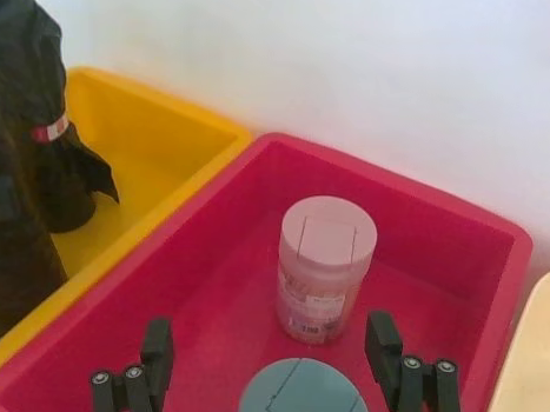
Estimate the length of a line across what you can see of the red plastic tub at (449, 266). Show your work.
Actual size ~ 24.3 cm
Edges: (33, 340), (523, 272)
Size in pixels = sqrt((523 - 33)**2 + (340 - 272)**2) = 495 px
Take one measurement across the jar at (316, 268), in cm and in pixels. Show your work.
Actual size ~ 4.5 cm
Edges: (279, 264), (364, 275)
Size in pixels = sqrt((364 - 279)**2 + (275 - 264)**2) = 86 px
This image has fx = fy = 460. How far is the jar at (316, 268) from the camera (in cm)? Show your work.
Depth = focal length * actual size / size in pixels = 460 * 4.5 / 86 = 24.1 cm
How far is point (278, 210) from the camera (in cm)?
34.5
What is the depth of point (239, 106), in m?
0.342
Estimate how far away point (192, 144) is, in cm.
35.2
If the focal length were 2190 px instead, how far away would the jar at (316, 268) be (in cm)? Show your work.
Depth = focal length * actual size / size in pixels = 2190 * 4.5 / 86 = 114.6 cm
